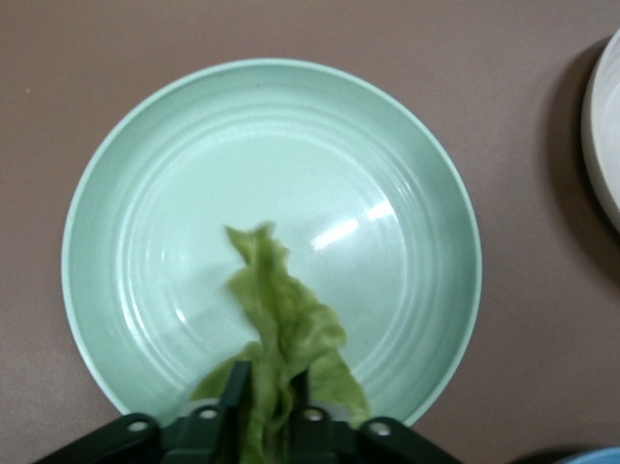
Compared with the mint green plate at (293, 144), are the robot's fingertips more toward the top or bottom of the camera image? The robot's fingertips are closer to the bottom edge than the mint green plate at (293, 144).
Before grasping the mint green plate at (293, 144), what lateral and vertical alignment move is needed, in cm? Move 0.9 centimeters to the right and 11.3 centimeters up to align with the mint green plate at (293, 144).
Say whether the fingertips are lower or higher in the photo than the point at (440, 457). In the photo, the fingertips appear higher than the point at (440, 457).
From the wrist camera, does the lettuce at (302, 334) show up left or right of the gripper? I'm going with right.
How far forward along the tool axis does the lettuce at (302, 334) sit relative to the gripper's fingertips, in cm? That'd be 1.6 centimeters.
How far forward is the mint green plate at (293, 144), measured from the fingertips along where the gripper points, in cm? Looks like 6.4 centimeters.
